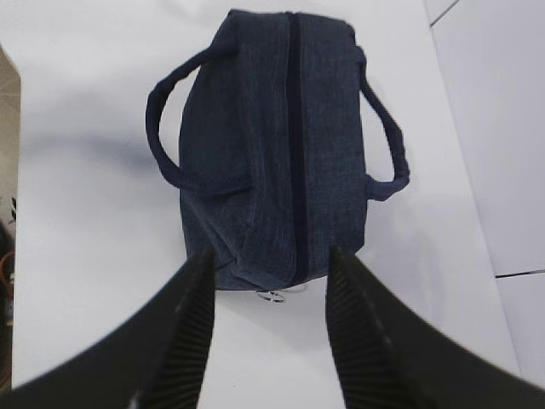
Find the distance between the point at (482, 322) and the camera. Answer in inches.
21.6 in
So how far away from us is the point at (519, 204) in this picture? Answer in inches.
21.4 in
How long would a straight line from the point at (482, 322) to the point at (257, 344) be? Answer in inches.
12.1 in
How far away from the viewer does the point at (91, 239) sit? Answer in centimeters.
41.9 cm
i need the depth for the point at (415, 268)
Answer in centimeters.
54.0 cm
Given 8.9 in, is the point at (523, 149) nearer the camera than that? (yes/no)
No
